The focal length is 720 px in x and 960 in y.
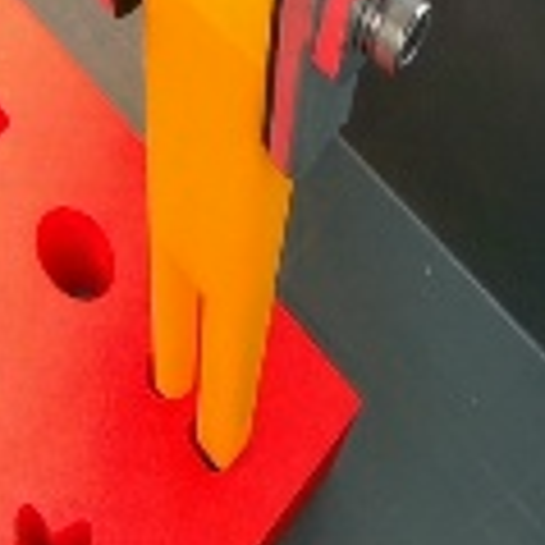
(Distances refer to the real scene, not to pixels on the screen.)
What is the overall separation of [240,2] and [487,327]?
0.25 meters

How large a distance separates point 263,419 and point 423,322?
0.374 ft

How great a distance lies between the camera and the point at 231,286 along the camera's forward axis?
18.2 cm

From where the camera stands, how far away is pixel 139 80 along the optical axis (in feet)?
1.25

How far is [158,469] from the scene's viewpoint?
0.25 meters

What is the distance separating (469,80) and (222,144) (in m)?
0.21

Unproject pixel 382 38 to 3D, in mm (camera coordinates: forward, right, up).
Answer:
(109, 16, 27)

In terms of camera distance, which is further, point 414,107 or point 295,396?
point 414,107

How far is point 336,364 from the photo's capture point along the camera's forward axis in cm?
33.4

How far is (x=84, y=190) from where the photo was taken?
0.29 m

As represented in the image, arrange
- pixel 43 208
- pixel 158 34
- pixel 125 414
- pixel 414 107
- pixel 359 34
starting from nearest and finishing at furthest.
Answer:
pixel 359 34 < pixel 158 34 < pixel 125 414 < pixel 43 208 < pixel 414 107

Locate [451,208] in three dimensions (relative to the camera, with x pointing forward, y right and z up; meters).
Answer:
(0.360, 0.086, 0.024)

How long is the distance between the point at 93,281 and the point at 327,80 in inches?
8.06

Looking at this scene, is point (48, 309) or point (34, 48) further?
point (34, 48)

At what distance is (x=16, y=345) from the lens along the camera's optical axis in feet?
0.85

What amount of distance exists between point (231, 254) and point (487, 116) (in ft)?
0.64

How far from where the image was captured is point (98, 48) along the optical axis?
0.38 m

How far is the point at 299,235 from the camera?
0.36 m

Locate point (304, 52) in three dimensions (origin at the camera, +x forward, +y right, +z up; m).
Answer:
(0.116, 0.005, 0.027)

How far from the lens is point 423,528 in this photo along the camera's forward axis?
0.31m

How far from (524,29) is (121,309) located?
18.6 cm

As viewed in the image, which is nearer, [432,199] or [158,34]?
[158,34]

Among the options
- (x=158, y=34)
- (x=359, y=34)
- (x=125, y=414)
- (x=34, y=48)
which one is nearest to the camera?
(x=359, y=34)
